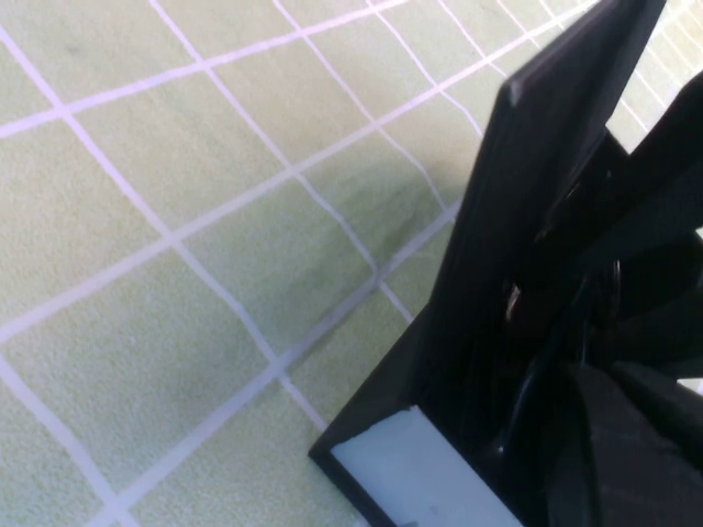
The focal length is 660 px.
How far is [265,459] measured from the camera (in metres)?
0.145

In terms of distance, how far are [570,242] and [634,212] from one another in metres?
0.019

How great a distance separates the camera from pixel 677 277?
0.610ft

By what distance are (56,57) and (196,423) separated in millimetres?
96

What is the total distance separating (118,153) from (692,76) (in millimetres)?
425

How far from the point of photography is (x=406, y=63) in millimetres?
253

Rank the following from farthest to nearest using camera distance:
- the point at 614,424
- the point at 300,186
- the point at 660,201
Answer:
the point at 300,186 → the point at 660,201 → the point at 614,424

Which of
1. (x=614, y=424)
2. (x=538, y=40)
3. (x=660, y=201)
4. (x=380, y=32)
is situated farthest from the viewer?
(x=538, y=40)

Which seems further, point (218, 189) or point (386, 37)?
point (386, 37)

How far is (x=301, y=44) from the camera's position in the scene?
0.222 metres

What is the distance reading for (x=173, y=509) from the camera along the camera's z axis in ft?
0.425

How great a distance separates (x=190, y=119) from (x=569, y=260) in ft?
0.348

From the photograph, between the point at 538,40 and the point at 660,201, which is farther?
the point at 538,40

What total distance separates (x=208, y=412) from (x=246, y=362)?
0.050 ft

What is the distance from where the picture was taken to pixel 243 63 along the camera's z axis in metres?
0.201

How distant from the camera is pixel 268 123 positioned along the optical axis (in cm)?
19.4

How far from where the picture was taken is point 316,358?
165 millimetres

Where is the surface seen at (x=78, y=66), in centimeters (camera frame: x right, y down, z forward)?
(-6.6, -5.1, 16.6)

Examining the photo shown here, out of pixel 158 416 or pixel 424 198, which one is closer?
pixel 158 416

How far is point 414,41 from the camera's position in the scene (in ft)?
0.865

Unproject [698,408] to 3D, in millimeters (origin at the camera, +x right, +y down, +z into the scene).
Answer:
(44, 17, 84)

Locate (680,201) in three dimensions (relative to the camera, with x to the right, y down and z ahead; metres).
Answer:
(0.073, -0.016, 0.147)

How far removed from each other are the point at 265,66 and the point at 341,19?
0.168 feet
